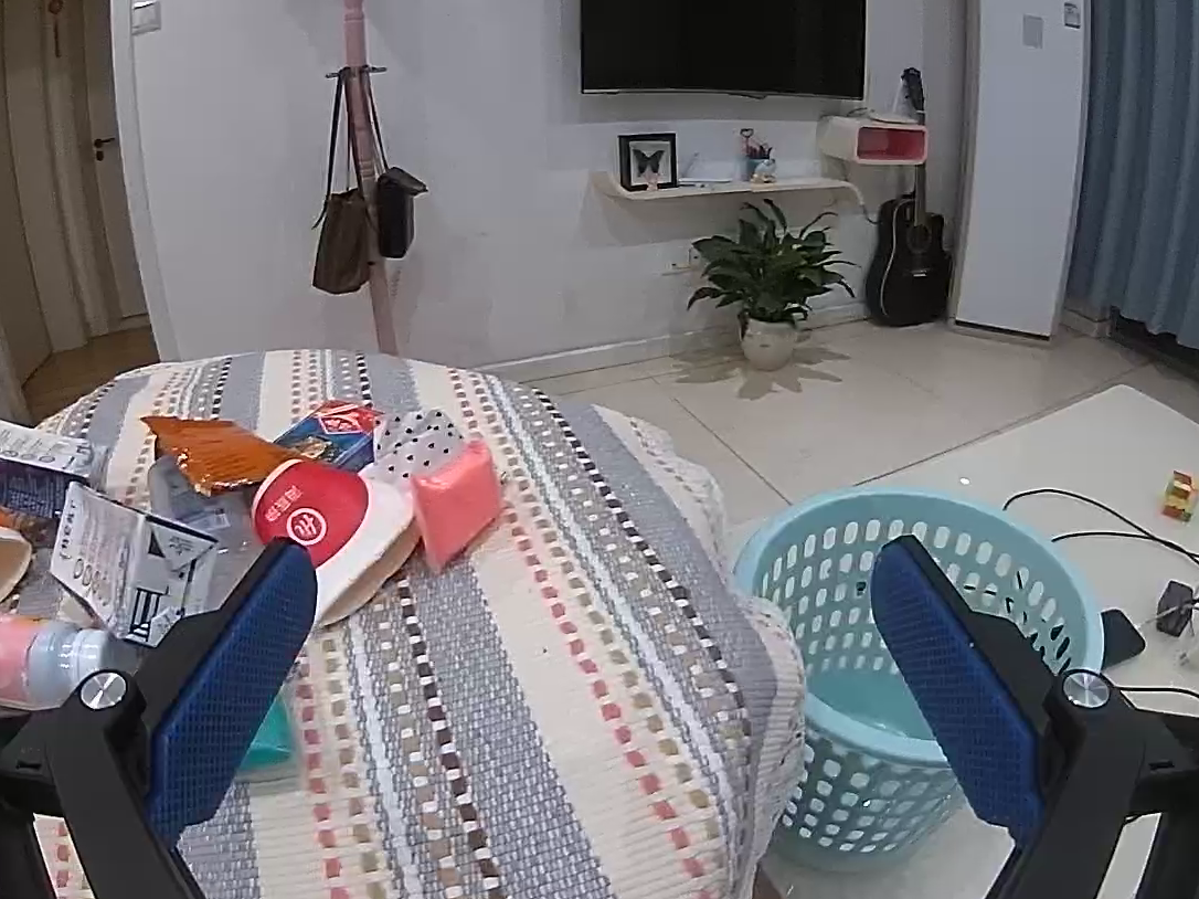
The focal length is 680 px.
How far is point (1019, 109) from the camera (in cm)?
206.4
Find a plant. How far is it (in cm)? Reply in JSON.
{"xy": [770, 274], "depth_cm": 201.7}
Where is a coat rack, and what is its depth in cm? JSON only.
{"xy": [361, 119], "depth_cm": 147.9}
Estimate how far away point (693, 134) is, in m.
2.07
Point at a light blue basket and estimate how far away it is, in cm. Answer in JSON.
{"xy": [856, 691], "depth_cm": 54.6}
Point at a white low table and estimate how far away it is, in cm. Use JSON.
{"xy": [1101, 484], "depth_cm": 88.3}
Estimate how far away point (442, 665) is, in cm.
27.4
